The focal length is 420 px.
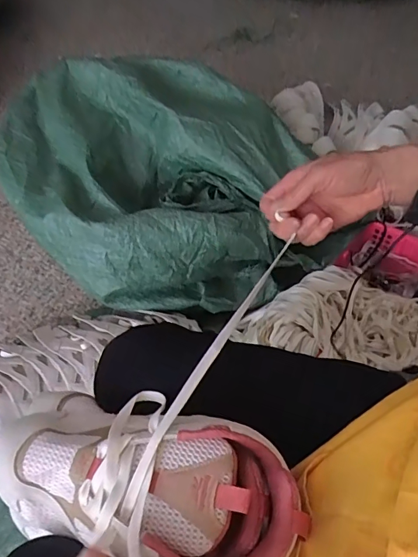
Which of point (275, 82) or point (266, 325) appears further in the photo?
point (275, 82)

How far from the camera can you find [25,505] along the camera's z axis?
1.044 ft

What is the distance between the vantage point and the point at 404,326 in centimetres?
73.5

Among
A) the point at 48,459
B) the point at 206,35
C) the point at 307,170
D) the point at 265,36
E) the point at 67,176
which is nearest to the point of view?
the point at 48,459

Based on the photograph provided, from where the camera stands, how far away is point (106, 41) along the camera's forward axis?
1524 millimetres

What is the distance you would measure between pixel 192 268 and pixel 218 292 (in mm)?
91

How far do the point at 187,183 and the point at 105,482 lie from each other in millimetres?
601

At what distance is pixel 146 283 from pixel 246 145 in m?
0.305

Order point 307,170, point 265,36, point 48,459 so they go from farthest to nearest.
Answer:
point 265,36
point 307,170
point 48,459

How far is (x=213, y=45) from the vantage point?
1.157 m

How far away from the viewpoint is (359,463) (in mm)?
309

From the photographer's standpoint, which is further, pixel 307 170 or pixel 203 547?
pixel 307 170

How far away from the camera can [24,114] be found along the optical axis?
79.2 cm

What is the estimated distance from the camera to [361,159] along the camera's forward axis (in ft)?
1.356

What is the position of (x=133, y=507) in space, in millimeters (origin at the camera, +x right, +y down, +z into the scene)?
(-51, 156, 280)

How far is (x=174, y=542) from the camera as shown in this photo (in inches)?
10.67

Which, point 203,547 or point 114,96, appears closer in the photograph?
point 203,547

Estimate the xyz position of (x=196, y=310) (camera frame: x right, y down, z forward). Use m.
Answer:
(-0.024, 0.063, 0.816)

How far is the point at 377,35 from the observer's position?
1086 millimetres

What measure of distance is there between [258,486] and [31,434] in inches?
7.03

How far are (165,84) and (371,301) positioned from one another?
54.8cm

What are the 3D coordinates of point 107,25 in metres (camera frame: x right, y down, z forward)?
(-0.327, -0.819, 1.477)

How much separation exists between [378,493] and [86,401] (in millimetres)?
273
